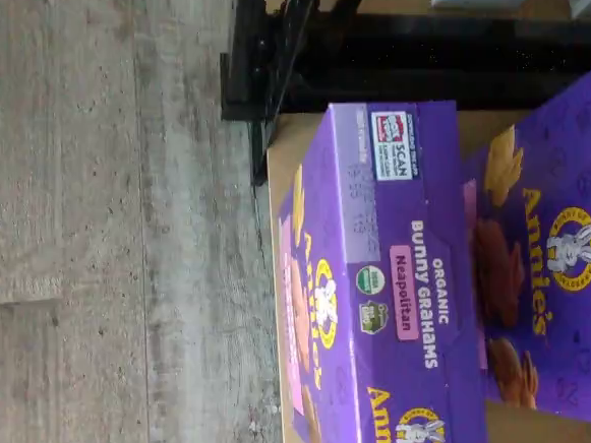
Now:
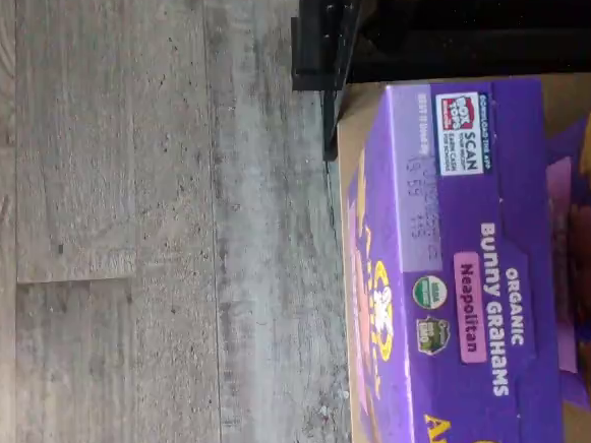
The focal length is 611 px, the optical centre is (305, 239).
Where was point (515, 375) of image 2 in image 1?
[442, 350]
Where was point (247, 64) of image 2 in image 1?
[177, 95]
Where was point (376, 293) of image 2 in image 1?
[318, 289]
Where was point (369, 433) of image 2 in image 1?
[305, 432]
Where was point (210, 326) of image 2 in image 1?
[138, 347]
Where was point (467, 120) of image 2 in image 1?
[397, 134]
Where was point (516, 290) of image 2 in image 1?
[441, 277]
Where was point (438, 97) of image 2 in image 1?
[373, 114]
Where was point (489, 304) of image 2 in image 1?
[420, 289]
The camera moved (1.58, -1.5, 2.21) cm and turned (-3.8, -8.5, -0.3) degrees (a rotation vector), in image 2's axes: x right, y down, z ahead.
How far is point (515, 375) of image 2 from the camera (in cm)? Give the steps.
Match in image 1: (442, 350)
Lens distortion: small
With the camera's turn undone = (442, 350) rotated by (3.8, 8.5, 0.3) degrees = (539, 314)
Parallax in y = 314 − 375 = -61 px
Pixels from centre = 314 − 239 = 75 px
Depth = (focal length × move down − pixels from centre × move ahead) / parallax = (611 × (-1.5) − 75 × 2.21) / (-61) = (-916.5 − 165.75) / (-61) = -1082.25 / (-61) = 17.7 cm
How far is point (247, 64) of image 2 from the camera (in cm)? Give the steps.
Match in image 1: (177, 95)
Lens distortion: small
With the camera's turn undone = (177, 95) rotated by (3.8, 8.5, 0.3) degrees = (269, 54)
Parallax in x = 269 − 247 = 22 px
Pixels from centre = 269 − 305 = -36 px
Depth = (focal length × move right − pixels from centre × move ahead) / parallax = (611 × 1.58 − (-36) × 2.21) / 22 = (965.38 − (-79.56)) / 22 = 1044.94 / 22 = 47.5 cm
